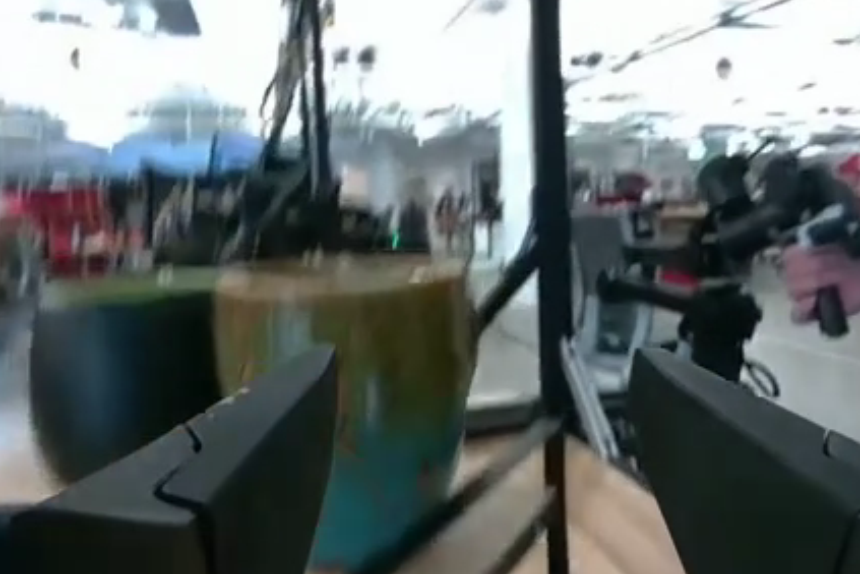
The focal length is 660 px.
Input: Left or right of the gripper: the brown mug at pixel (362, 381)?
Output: left
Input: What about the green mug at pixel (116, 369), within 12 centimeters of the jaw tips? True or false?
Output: false
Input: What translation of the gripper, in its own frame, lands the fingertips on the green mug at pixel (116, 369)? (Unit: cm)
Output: 14.8 left, 8.3 down, 15.1 forward
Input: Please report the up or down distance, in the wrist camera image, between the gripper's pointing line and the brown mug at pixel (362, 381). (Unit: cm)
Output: 6.0 down
